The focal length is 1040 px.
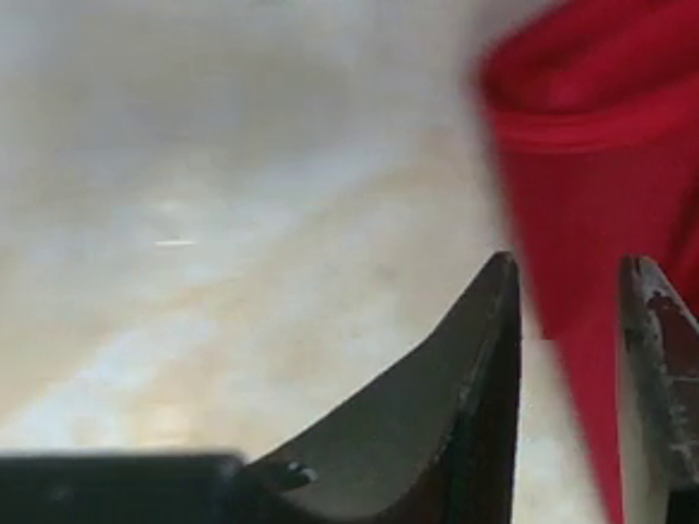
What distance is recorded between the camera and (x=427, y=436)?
0.282ft

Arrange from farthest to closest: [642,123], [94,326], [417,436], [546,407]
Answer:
[546,407] → [642,123] → [94,326] → [417,436]

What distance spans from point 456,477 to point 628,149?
0.130m

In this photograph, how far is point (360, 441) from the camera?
0.086 metres

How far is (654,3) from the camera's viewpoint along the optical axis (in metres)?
0.183

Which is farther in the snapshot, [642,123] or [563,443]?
[563,443]

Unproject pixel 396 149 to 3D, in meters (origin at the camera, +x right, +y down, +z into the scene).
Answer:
(0.008, -0.019, 0.177)

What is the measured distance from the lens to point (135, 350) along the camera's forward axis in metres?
0.170

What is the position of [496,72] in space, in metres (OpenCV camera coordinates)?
(0.026, -0.033, 0.178)

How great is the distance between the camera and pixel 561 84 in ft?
0.583

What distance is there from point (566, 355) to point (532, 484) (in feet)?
0.126

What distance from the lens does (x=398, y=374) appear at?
103 mm

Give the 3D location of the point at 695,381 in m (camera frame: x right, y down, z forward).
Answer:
(0.032, 0.011, 0.094)

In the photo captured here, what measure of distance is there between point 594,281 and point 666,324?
0.102 meters

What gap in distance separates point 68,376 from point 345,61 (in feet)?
0.203

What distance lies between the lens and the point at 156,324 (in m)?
0.170

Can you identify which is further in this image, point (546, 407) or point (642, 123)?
point (546, 407)

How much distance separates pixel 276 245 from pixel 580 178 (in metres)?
0.060

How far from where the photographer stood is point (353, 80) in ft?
0.541

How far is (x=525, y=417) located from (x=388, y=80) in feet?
0.315

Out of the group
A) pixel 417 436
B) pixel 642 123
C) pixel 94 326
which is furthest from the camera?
pixel 642 123

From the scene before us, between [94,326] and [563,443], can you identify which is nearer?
[94,326]

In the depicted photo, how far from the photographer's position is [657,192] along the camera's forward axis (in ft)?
0.669
